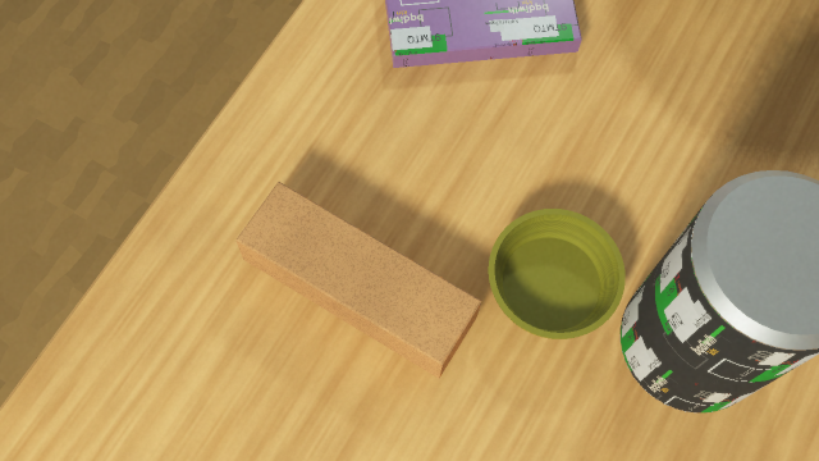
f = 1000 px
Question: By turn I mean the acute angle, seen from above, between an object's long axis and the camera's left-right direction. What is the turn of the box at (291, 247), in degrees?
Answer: 32

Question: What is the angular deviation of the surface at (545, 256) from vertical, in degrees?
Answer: 90

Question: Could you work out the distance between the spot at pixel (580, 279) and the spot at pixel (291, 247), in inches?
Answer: 5.3

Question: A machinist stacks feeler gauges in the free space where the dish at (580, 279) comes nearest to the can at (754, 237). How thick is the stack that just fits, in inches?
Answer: 0.2

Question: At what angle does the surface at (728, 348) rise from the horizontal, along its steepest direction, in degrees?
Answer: 90

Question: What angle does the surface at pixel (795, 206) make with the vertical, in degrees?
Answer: 90

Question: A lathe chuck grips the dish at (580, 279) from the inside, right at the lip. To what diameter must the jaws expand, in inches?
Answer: 2.2

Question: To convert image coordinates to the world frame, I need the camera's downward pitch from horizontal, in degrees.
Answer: 69

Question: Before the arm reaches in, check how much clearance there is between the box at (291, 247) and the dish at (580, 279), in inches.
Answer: 0.3

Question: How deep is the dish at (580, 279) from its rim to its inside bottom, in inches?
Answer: 0.6

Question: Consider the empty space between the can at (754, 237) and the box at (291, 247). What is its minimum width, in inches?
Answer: 2.6

